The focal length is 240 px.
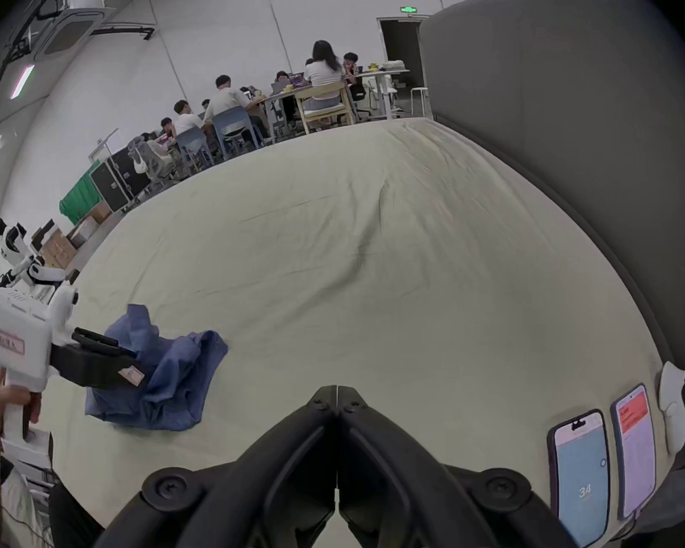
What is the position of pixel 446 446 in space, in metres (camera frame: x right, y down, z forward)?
(0.097, 0.155, 0.168)

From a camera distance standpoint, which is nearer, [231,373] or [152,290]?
[231,373]

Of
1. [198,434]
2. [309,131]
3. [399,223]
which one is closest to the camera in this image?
[198,434]

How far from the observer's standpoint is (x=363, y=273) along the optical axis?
336 millimetres

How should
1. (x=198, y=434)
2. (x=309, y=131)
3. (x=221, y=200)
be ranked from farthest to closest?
(x=309, y=131), (x=221, y=200), (x=198, y=434)

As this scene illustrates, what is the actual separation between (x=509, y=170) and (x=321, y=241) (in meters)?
0.512

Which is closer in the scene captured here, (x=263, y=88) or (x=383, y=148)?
(x=383, y=148)

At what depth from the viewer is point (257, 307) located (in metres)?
0.333

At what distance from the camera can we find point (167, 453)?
0.192 metres

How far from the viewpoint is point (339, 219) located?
44.3 cm

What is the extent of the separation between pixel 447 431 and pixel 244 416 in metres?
0.213

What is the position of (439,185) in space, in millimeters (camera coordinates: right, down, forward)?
(207, -191, 469)

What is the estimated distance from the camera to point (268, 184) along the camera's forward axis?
65.6cm

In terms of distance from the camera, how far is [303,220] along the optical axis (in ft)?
1.535

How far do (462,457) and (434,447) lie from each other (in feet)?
0.096

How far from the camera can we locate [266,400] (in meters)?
0.233

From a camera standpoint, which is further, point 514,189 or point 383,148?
point 383,148

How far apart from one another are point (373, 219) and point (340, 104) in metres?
2.529

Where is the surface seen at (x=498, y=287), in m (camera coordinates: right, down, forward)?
(0.203, 0.014, 0.273)

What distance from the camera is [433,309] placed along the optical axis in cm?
27.4

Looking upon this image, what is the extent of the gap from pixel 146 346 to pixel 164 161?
13.044ft

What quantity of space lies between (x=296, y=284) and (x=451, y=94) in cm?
90.7

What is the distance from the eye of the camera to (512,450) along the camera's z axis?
14.6 centimetres
